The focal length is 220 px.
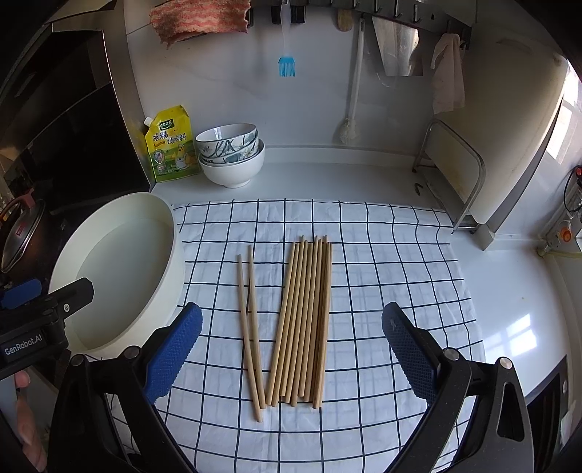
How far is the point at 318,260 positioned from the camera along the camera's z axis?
327 mm

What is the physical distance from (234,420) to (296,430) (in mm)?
72

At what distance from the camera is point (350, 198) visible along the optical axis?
424 millimetres

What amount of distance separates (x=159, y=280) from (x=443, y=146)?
57.7 centimetres

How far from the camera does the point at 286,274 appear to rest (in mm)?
313

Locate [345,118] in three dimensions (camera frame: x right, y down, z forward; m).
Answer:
(0.115, -0.282, 0.417)

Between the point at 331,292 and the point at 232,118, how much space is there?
0.40 metres

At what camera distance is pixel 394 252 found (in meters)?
0.34

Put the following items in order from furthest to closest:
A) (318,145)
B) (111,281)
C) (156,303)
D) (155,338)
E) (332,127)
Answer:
1. (318,145)
2. (332,127)
3. (111,281)
4. (156,303)
5. (155,338)

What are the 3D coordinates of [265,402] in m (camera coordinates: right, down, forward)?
(-0.030, 0.175, 0.208)

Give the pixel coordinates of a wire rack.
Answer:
(481,171)

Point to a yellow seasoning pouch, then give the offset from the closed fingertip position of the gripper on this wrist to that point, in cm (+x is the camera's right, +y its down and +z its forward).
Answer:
(171, 145), offset (-28.2, -27.4, 29.5)

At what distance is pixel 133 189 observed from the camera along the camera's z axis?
0.44 metres

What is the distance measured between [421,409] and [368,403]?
2.98 inches

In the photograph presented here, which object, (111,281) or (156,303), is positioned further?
(111,281)

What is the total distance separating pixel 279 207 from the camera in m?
0.38

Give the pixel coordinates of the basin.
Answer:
(120, 269)

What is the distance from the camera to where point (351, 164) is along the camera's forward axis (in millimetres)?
497

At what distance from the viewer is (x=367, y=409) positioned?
0.664ft

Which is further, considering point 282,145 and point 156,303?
point 282,145

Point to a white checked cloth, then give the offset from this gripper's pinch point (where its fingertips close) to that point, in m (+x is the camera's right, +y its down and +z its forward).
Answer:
(382,291), offset (0.128, 0.025, 0.169)

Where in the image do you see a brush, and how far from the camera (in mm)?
(287, 65), 283 mm
